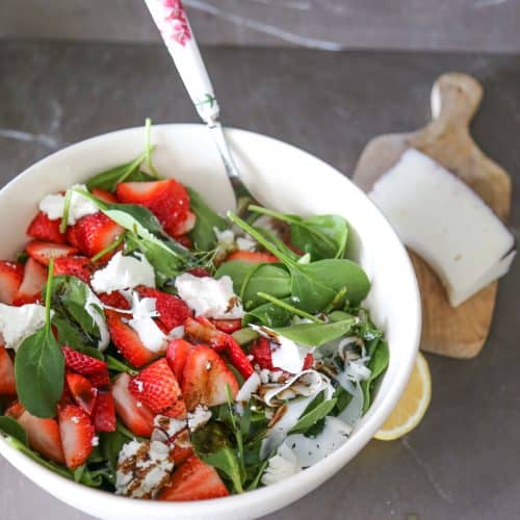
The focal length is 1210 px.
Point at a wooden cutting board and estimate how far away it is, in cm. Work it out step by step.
Pixel: (478, 177)
Edge pixels: (439, 77), (458, 356)
Span in the image = √((458 − 439)² + (356 − 77)²) = 280 px
Real span ≈ 18.2 cm
Distance = focal length × real span / span in the image = 1210 × 18.2 / 280 = 78.7 cm
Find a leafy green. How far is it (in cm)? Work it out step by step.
Pixel: (40, 366)
Edge pixels: (37, 416), (52, 260)
Span in the image = √((52 − 37)² + (416 − 260)²) = 157 px
Real span ≈ 7.7 cm
Distance = focal length × real span / span in the image = 1210 × 7.7 / 157 = 59.3 cm
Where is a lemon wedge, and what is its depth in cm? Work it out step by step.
Pixel: (409, 404)
Edge pixels: (390, 440), (426, 361)
Span in the image = √((426 − 390)² + (440 − 361)²) = 87 px
Real span ≈ 5.0 cm
Distance = focal length × real span / span in the image = 1210 × 5.0 / 87 = 69.5 cm
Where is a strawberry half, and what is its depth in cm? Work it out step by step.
Pixel: (159, 201)
Edge pixels: (120, 183), (188, 215)
Span in the image = √((188 − 120)² + (215 − 183)²) = 75 px
Real span ≈ 4.2 cm
Distance = focal length × real span / span in the image = 1210 × 4.2 / 75 = 67.8 cm
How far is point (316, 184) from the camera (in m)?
0.67
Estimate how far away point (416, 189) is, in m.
0.76
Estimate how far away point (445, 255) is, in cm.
73.9
